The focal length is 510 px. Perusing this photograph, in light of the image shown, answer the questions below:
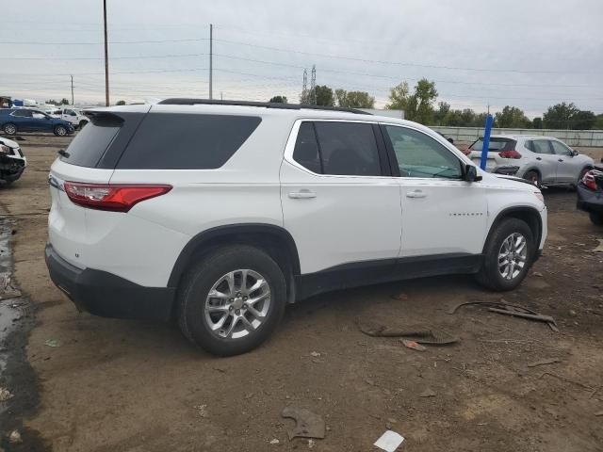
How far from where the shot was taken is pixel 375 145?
174 inches

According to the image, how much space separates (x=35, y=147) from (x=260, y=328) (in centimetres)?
2301

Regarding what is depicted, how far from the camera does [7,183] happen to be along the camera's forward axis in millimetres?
11289

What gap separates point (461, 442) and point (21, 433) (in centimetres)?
246

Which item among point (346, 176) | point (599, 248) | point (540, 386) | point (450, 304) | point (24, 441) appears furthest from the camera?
point (599, 248)

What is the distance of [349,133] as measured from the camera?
4.29 metres

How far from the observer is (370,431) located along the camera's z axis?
116 inches

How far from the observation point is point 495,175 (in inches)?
212

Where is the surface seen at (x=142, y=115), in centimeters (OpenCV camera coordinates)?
(-107, -75, 343)

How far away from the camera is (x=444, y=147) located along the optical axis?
4.88 meters

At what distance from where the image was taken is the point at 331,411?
313 cm

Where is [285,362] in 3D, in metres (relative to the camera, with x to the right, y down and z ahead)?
(-0.12, 1.00, 3.75)

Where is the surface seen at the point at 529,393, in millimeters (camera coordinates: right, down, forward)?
(1521, 1118, 3408)

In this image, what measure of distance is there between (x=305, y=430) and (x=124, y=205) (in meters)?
1.74

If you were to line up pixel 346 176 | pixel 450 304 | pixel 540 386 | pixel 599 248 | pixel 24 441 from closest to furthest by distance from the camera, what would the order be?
pixel 24 441 < pixel 540 386 < pixel 346 176 < pixel 450 304 < pixel 599 248

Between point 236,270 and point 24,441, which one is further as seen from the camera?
point 236,270

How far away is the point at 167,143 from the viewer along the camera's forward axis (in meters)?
3.43

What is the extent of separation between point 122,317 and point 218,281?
673 millimetres

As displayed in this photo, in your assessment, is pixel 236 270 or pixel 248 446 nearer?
pixel 248 446

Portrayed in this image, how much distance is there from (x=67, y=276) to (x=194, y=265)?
2.71ft

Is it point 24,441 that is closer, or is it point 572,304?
point 24,441

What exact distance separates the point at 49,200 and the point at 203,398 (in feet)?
27.0

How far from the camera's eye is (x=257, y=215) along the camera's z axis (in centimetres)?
362
